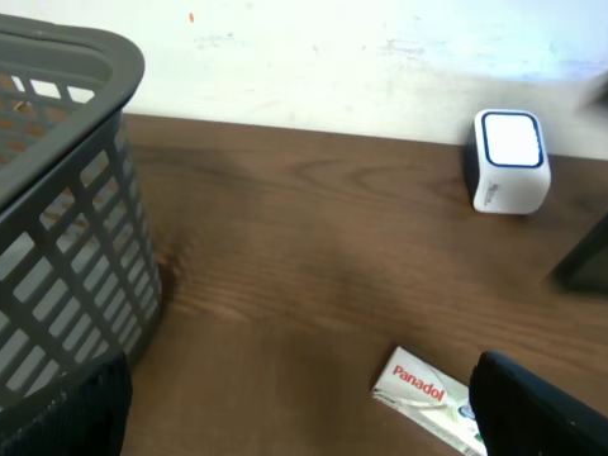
From this vantage point, how far off is the surface at 316,418? [centimetres] Number only. -> 37.7
What's the camera depth reading for the surface at 546,58? [centimetres] Number only. -> 51.6
Distance of the surface at 509,221 from the lens? [centimetres] Number only. -> 53.4
hey which is further back, the surface at 195,337 or the surface at 360,126 -> surface at 360,126
Tell me how far into the scene the surface at 328,218 sits, measured from the camera. [centimetres] Number only. -> 53.5
How far is the surface at 556,351 from me, looking through this camera? [centimetres] Number only. -> 42.2
